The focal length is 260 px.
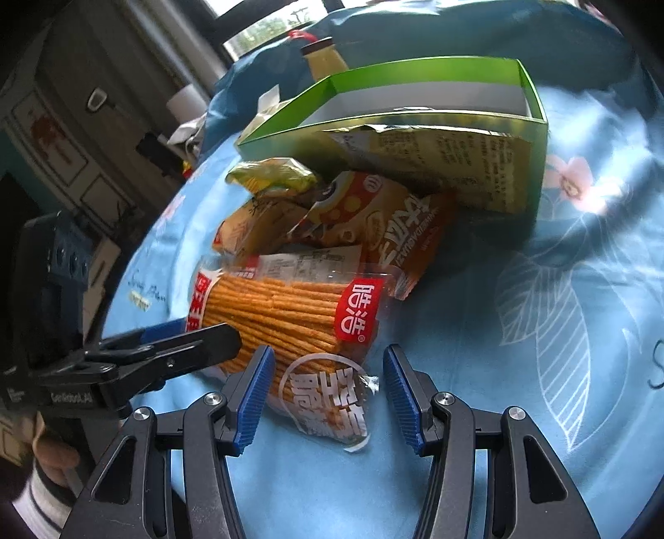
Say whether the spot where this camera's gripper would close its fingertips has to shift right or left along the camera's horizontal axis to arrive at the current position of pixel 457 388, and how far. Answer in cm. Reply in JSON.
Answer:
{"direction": "right", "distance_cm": 5.7}

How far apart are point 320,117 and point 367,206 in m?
0.250

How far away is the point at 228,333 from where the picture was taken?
0.115 m

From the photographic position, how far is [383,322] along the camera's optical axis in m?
0.134

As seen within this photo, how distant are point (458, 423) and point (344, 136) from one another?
0.147 m

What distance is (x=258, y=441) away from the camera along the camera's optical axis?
121 millimetres

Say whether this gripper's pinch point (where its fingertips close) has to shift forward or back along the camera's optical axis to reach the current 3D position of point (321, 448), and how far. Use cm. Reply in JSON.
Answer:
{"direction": "back", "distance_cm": 2.1}

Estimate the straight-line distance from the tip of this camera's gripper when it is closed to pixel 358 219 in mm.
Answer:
76

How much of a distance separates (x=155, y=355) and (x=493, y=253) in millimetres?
180

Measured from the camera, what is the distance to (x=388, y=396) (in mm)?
112

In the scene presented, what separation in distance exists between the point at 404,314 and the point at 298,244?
8.5cm

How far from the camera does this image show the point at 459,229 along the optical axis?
146 mm

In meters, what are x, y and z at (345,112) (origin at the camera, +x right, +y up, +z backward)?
(0.025, 0.264, -0.330)

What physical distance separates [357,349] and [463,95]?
319 millimetres

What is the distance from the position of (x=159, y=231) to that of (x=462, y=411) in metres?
0.494

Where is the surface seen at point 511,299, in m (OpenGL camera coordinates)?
(0.095, -0.008, -0.109)

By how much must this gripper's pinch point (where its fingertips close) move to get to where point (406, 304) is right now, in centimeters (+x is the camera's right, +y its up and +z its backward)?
(4.0, 2.5, -0.5)

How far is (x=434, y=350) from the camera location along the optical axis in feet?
0.376

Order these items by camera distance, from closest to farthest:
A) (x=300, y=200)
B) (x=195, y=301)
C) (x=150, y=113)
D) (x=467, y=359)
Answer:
(x=467, y=359) → (x=195, y=301) → (x=300, y=200) → (x=150, y=113)

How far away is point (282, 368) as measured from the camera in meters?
0.118

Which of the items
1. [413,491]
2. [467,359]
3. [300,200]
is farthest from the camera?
[300,200]

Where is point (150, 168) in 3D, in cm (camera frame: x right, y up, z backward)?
(-142.3, 90.8, -150.5)

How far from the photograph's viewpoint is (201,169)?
1.592 ft

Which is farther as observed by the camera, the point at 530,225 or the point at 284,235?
the point at 284,235

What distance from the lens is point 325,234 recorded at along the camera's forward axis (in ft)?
0.500

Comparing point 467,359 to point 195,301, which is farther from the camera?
point 195,301

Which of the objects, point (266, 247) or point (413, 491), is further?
point (266, 247)
